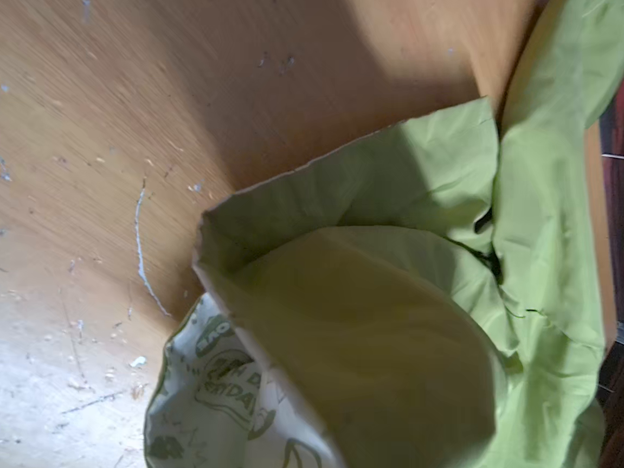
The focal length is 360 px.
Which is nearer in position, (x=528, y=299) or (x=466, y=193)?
(x=466, y=193)

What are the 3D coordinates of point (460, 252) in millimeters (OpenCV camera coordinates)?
(124, 15, 286)

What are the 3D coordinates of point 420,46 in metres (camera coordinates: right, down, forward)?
(0.079, -0.123, 0.261)

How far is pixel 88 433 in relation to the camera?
0.21 m

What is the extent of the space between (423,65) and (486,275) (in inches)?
6.63

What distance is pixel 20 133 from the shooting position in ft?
0.56

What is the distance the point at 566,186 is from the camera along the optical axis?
28.8cm

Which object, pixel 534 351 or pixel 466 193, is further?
pixel 534 351

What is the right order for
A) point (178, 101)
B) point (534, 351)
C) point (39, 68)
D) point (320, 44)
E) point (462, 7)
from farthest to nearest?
point (534, 351) → point (462, 7) → point (320, 44) → point (178, 101) → point (39, 68)

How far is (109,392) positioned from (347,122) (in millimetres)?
200

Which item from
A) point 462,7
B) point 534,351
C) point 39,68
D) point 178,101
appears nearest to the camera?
point 39,68

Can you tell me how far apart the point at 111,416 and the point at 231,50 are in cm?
19.1

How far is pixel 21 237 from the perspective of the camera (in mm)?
178

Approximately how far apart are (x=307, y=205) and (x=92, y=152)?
0.334ft

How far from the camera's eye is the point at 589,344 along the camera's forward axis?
31.1cm

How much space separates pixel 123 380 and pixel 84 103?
0.422ft

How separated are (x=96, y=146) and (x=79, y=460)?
152mm

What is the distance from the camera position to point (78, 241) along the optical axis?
7.41 inches

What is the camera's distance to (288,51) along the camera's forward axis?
216 millimetres

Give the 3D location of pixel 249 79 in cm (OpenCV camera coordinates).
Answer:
(-3.0, -7.5, 20.9)

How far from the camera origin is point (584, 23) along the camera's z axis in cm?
28.1

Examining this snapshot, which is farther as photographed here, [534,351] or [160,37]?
[534,351]

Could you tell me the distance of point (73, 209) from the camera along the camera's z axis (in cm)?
18.5
